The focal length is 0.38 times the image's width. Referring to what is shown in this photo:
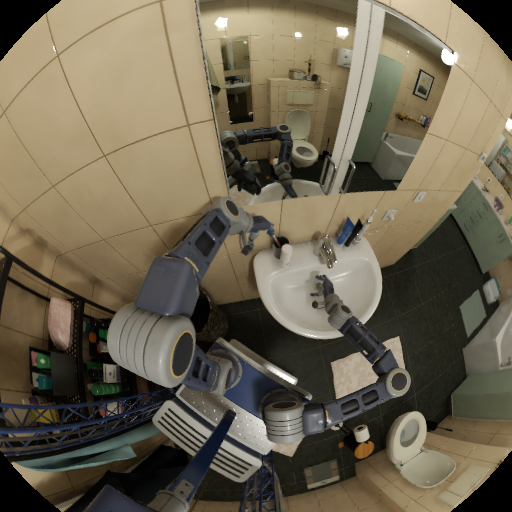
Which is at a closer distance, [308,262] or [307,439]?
[308,262]

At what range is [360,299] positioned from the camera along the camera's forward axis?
867 mm

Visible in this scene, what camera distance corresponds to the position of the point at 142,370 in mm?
167

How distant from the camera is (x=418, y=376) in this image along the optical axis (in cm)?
117.7

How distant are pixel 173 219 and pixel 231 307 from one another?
46.18 inches

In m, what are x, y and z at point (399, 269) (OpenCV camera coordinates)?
(1.600, 0.150, 1.745)

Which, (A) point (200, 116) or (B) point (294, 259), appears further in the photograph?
(B) point (294, 259)

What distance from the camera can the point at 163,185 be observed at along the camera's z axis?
0.51 metres

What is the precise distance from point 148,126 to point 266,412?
80.1 cm

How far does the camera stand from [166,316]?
0.21 metres

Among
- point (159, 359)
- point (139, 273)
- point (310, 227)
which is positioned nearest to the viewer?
point (159, 359)

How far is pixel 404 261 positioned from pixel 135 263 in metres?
2.51

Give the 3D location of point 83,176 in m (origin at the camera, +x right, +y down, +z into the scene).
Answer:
(-0.513, -0.237, 0.379)

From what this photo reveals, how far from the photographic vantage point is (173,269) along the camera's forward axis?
0.792ft

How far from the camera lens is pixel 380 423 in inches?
40.36

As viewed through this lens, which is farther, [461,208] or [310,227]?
[461,208]

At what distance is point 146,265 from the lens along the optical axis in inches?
34.71

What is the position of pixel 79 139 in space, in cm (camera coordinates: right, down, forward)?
(-45.6, -30.1, 28.4)

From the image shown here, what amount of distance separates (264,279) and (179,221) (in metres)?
0.45

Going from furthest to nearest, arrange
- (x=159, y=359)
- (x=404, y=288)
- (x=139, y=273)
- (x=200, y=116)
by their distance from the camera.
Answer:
(x=404, y=288), (x=139, y=273), (x=200, y=116), (x=159, y=359)

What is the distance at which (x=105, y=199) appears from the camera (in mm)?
481

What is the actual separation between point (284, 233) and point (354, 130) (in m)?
0.54

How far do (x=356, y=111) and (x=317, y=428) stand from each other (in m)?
0.87
